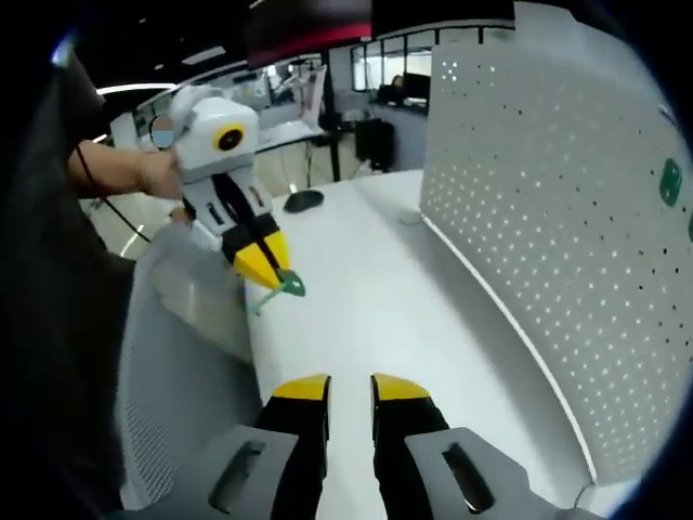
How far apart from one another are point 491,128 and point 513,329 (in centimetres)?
30.3

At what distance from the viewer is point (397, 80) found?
81.54 inches

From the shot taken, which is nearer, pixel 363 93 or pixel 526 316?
pixel 526 316

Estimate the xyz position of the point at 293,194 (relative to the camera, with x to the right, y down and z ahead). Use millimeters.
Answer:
(-139, -181, 532)

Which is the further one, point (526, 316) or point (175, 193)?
point (526, 316)

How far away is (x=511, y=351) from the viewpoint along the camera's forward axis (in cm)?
26.3

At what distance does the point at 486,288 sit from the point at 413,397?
1.108ft

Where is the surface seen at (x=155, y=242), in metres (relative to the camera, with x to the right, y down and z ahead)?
(-0.271, -0.036, 0.232)

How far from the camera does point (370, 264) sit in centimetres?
39.8

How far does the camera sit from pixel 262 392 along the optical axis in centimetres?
24.8

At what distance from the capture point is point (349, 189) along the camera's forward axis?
59.7cm

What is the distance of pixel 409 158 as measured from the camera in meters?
2.249

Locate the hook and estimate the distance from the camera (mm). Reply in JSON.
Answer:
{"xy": [285, 286], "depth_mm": 182}

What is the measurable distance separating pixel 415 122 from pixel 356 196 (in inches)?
77.97

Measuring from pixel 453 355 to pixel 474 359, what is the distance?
0.034 meters

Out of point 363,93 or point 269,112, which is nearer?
point 269,112

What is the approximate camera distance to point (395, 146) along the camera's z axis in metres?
2.345

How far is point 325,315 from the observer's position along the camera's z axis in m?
0.330
